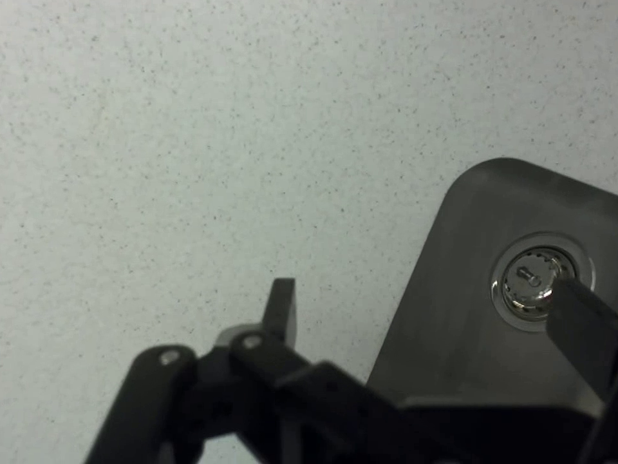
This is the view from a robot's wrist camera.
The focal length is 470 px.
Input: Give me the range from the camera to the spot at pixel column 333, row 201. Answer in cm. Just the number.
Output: 33.2
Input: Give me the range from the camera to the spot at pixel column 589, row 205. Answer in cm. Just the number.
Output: 33.5
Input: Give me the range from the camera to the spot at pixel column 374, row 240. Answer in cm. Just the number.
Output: 33.9
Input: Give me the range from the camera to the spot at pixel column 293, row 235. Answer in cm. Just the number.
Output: 33.9
